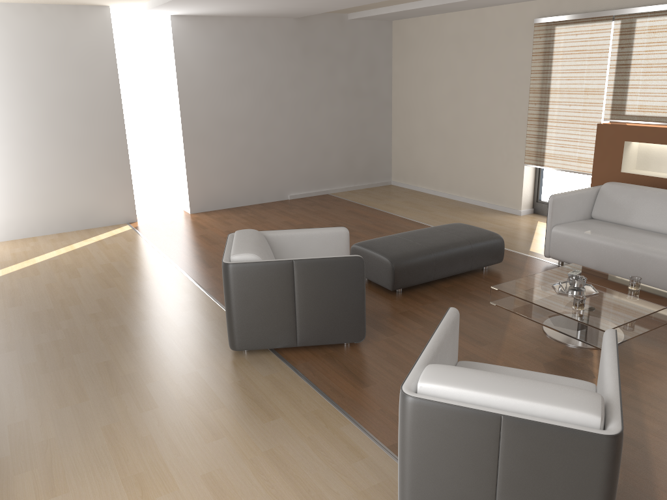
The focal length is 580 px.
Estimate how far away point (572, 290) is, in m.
4.013
